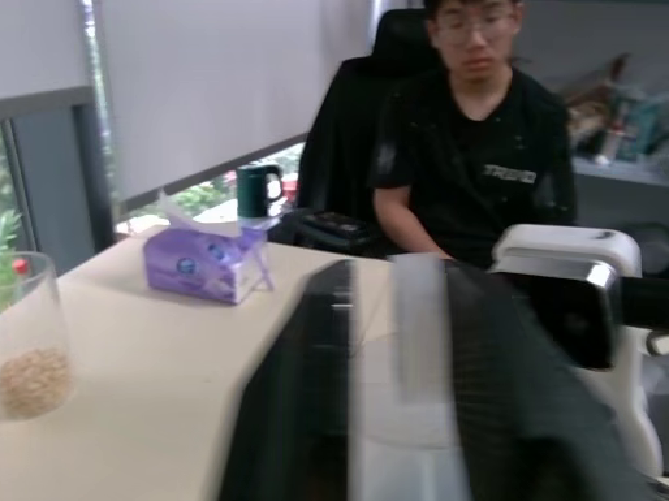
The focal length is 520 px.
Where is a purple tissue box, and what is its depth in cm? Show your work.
Location: (207, 266)
Edge pixels: (146, 265), (265, 267)
Apparent size = √((265 - 146)² + (267 - 265)²) = 119 px
Real size ≈ 13.5 cm
Depth = focal length × real size / apparent size = 520 × 13.5 / 119 = 59.0 cm
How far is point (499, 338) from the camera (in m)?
0.07
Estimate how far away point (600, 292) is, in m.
0.17
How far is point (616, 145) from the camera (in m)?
1.43
